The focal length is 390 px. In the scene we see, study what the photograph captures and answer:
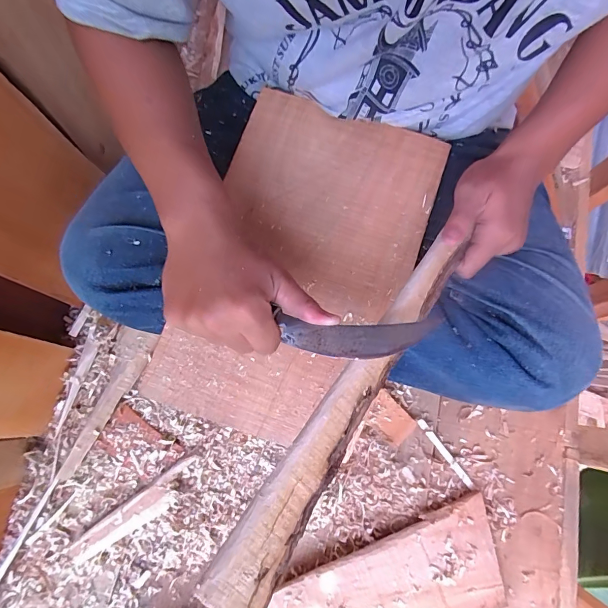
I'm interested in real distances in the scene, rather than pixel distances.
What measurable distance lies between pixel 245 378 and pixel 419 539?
1.056 feet

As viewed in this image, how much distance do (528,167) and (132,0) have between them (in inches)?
13.23

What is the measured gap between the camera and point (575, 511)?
1.632 ft

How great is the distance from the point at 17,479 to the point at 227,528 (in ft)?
0.891

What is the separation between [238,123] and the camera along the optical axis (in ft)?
1.417

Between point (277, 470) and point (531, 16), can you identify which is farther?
point (531, 16)

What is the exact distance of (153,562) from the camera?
481 millimetres

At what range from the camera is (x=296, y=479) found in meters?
0.214

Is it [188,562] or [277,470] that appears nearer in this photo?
[277,470]

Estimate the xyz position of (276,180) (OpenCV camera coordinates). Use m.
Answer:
(-0.027, -0.122, 0.380)

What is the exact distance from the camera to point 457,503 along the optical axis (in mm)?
491

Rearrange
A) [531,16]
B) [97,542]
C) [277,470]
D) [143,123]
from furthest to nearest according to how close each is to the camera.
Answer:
[97,542], [143,123], [531,16], [277,470]

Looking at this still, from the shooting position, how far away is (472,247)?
0.330 metres

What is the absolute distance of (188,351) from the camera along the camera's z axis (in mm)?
346

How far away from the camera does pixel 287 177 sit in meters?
0.381

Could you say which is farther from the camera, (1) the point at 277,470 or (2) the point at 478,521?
(2) the point at 478,521

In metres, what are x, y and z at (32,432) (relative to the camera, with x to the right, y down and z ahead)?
(-0.341, 0.162, 0.485)

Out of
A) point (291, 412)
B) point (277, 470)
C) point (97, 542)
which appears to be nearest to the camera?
point (277, 470)

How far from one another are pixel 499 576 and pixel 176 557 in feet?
1.300

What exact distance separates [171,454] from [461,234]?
0.437 m

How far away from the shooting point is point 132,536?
482mm

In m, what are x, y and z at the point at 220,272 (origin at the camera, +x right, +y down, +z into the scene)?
(-0.056, -0.022, 0.262)

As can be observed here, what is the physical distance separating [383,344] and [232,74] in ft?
1.278
